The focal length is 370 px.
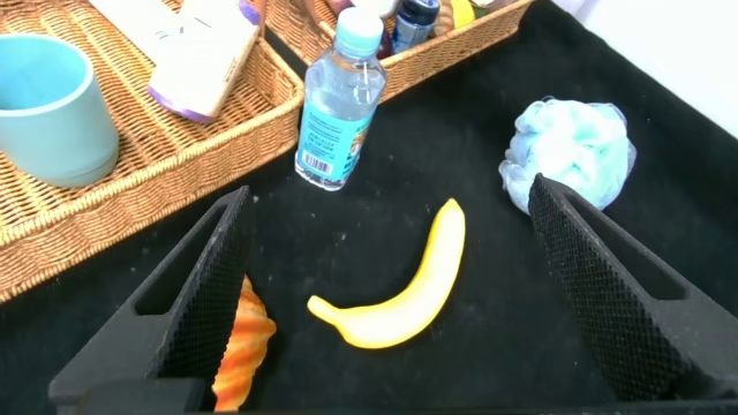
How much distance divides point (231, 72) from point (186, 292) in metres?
0.317

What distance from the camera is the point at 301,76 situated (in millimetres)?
446

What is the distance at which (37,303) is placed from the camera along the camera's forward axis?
0.273m

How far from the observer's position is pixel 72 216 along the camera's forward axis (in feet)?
0.837

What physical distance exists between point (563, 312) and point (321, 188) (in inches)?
10.73

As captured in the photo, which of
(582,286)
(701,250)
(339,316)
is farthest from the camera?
(701,250)

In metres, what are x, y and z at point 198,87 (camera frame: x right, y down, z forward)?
(-0.147, -0.107, 0.335)

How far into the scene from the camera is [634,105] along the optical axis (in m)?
0.587

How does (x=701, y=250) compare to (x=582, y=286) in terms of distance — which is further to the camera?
(x=701, y=250)

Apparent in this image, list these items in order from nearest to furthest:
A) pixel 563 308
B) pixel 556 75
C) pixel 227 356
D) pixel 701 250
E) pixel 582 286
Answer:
pixel 582 286
pixel 227 356
pixel 563 308
pixel 701 250
pixel 556 75

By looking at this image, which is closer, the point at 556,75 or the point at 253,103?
the point at 253,103

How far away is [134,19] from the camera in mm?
405

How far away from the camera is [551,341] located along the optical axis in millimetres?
349

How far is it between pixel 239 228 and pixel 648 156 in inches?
24.31

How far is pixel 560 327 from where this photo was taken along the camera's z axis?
1.180 feet

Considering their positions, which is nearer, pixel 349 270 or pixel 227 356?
pixel 227 356

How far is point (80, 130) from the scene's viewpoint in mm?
271

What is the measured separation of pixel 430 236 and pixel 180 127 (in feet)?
0.889

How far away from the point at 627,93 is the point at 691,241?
0.265 meters

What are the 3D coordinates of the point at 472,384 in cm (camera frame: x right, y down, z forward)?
(9.3, 15.1, 31.3)

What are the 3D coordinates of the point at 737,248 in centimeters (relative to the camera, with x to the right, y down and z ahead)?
(48.2, 5.5, 47.4)

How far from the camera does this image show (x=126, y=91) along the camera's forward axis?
0.377 metres

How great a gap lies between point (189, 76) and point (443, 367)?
1.093 ft
